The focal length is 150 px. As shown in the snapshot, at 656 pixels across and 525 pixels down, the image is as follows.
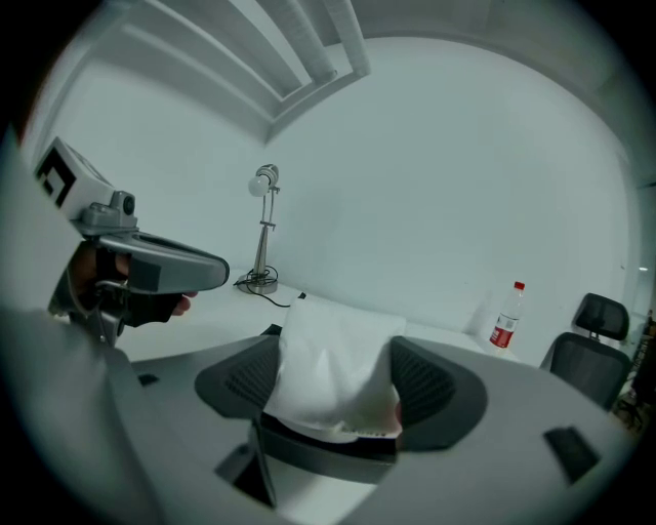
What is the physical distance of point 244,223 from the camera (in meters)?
0.745

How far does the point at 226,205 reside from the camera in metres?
0.629

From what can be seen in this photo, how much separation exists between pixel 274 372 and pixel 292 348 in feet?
0.064

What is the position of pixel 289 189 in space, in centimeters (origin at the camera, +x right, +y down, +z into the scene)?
(-18.6, -32.7, 65.8)

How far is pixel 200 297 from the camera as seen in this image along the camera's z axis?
1.248 feet

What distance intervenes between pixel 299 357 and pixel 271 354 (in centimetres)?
1.8

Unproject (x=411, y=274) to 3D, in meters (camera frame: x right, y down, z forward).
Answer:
(0.273, 0.045, 0.484)

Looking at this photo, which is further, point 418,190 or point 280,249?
point 280,249

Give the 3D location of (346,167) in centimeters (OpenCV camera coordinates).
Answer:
(6.6, -36.6, 55.1)

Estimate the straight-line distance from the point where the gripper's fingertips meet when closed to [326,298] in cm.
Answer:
50.4

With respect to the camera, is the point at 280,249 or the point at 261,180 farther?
the point at 280,249

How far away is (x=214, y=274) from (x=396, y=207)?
53.7 centimetres

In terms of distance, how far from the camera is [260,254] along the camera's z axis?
1.765 ft

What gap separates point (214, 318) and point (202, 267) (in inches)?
12.78

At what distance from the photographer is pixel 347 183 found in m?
0.553

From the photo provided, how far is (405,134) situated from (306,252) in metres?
0.609

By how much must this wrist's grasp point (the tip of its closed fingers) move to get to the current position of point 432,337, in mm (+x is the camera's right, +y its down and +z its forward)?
(315, 181, 284)

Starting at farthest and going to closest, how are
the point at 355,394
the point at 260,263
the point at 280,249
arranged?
the point at 280,249 > the point at 260,263 > the point at 355,394

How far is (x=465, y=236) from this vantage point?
0.409 meters

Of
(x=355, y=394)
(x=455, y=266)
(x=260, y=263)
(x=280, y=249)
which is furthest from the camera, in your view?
(x=280, y=249)

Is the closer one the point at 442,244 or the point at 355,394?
the point at 355,394

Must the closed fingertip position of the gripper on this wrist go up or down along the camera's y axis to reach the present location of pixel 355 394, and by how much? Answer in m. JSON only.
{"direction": "down", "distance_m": 0.024}

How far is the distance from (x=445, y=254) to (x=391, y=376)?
0.506m

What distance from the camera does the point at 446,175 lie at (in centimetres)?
41.7

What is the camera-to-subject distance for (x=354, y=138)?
0.533 meters

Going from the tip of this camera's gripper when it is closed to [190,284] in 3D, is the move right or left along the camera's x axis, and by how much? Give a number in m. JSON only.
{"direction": "left", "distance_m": 0.093}

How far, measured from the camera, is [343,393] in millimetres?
73
